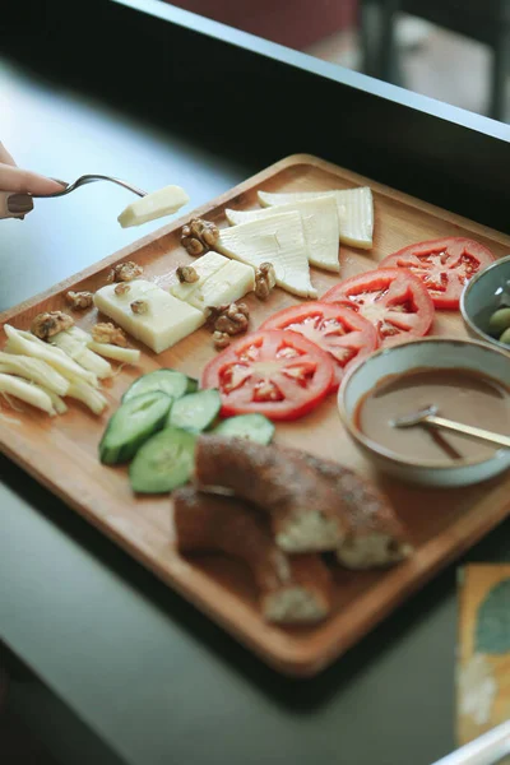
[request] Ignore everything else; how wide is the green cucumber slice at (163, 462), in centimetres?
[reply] 2.9
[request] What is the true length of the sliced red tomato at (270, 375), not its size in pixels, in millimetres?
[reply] 73
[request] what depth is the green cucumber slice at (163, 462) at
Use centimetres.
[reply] 78.6
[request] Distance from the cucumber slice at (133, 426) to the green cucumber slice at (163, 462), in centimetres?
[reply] 2.9
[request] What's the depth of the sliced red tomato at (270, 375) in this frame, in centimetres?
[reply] 83.8
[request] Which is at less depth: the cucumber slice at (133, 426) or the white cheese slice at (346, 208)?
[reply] cucumber slice
